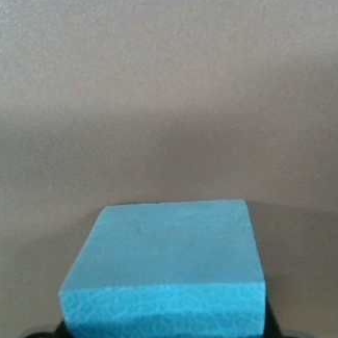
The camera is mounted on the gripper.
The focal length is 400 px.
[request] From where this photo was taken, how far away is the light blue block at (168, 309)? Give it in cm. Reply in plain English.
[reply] Measured from the camera, the light blue block at (168, 309) is 12 cm away.
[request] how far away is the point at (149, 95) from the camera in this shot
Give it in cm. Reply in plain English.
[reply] The distance between the lens and the point at (149, 95) is 16 cm.
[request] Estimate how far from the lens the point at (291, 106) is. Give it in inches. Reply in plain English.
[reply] Looking through the camera, the point at (291, 106) is about 6 in away.
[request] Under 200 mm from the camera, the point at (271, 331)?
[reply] yes
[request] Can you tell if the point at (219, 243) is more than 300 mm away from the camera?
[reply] no
